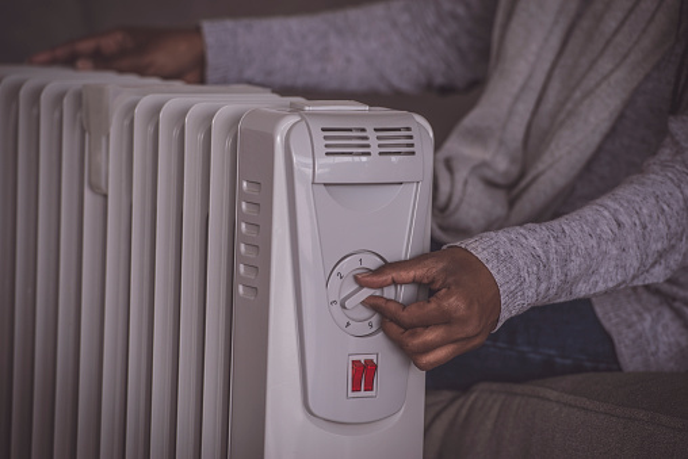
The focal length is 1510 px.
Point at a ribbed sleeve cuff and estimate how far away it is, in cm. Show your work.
Position in the image: (500, 271)
Endpoints: (481, 234), (522, 312)
Apparent size = sqrt((522 - 481)^2 + (312 - 234)^2) = 88 px
Real size: about 8.2 cm
Depth = focal length * real size / apparent size = 1510 * 8.2 / 88 = 140.7 cm
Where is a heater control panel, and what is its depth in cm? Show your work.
Position in the image: (348, 241)
Endpoints: (348, 423), (359, 108)
Apparent size = sqrt((359 - 348)^2 + (423 - 108)^2) = 315 px
Real size: about 28.8 cm
Depth = focal length * real size / apparent size = 1510 * 28.8 / 315 = 138.1 cm
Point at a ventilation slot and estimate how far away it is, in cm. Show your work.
Position in the image: (346, 141)
Endpoints: (323, 138), (370, 144)
Apparent size = sqrt((370 - 323)^2 + (144 - 138)^2) = 47 px
Real size: about 4.3 cm
Depth = focal length * real size / apparent size = 1510 * 4.3 / 47 = 138.1 cm
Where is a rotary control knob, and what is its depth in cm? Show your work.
Position in the image: (355, 294)
Endpoints: (354, 335), (356, 252)
Apparent size = sqrt((356 - 354)^2 + (335 - 252)^2) = 83 px
Real size: about 7.6 cm
Depth = focal length * real size / apparent size = 1510 * 7.6 / 83 = 138.3 cm
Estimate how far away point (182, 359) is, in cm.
153.0
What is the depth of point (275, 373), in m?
1.374
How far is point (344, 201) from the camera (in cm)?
137.3
